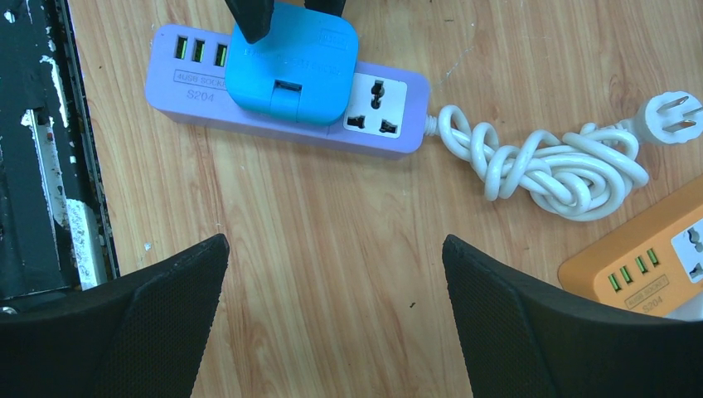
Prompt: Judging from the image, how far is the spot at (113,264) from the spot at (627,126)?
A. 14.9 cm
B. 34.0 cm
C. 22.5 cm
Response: B

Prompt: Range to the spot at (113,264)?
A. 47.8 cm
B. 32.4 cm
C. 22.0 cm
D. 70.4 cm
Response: C

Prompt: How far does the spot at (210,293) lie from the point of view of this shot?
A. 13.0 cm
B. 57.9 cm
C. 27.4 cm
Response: A

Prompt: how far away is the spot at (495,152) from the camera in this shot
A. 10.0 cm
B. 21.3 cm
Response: B

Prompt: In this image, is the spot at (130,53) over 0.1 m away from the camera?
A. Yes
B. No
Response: A

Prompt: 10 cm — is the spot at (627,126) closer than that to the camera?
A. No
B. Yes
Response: A

